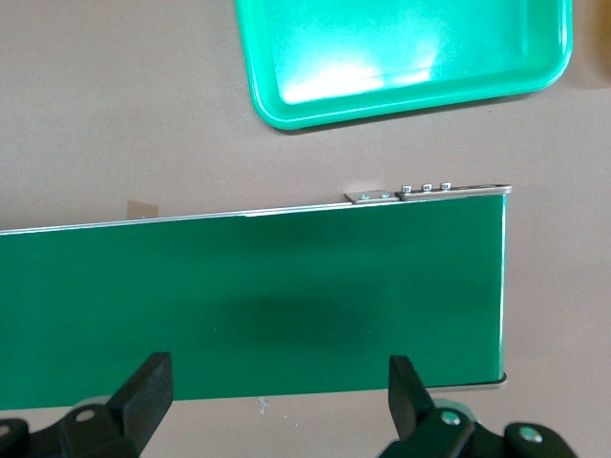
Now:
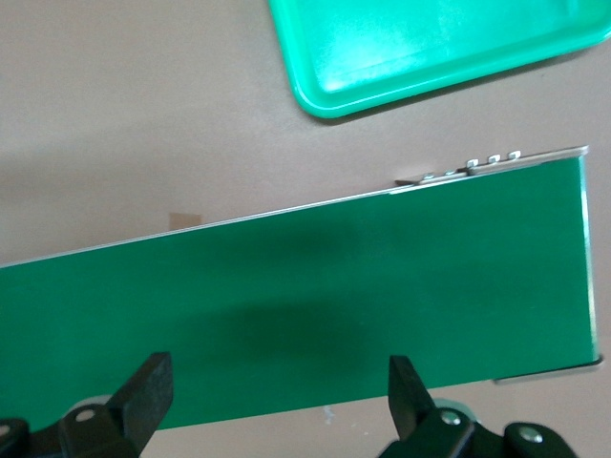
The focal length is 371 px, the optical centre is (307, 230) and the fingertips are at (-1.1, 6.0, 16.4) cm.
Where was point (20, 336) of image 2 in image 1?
out of view
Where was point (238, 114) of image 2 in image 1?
[201, 115]
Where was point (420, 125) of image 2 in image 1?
[372, 144]
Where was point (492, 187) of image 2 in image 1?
[422, 213]
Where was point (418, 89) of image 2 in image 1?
[373, 111]
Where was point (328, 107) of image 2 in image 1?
[285, 119]
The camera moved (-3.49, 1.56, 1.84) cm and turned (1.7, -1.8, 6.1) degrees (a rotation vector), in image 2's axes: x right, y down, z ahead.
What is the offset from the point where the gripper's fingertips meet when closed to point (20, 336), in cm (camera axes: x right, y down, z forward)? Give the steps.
Match in image 1: out of view, so can't triangulate
Depth by eye ≈ 27.7 cm
Right of the camera ≈ -21.8 cm
Down from the camera ≈ 8.0 cm
From the fingertips = (right, down, depth) − fingertips = (-21.8, 8.0, 27.7) − (-1.1, 6.0, 16.4) = (-20.7, 2.0, 11.3) cm
Would closing now pinch that exact spot? no
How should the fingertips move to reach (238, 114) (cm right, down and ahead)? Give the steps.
Match in image 1: (201, 115)
Lens distortion: small
Corrected for the turn = (201, 115) rotated by (-1.7, 1.8, -6.1) degrees = (203, 139)
Disparity in x = 203 − 238 = -35 px
Pixels from centre = 203 − 307 = -104 px
Depth = (focal length × move right − pixels from centre × move ahead) ÷ disparity = (371 × (-3.49) − (-104) × 1.84) ÷ (-35) = (-1294.79 − (-191.36)) ÷ (-35) = -1103.43 ÷ (-35) = 31.5 cm
Right of the camera = (x − centre x) × depth ÷ focal length = (238 − 307) × 31.5 ÷ 371 = -5.9 cm
Down from the camera = (y − centre y) × depth ÷ focal length = (114 − 230) × 31.5 ÷ 371 = -9.8 cm
From the fingertips = (right, down, depth) − fingertips = (-5.9, -9.8, 31.5) − (-1.1, 6.0, 16.4) = (-4.8, -15.8, 15.1) cm
Would closing now pinch that exact spot? no
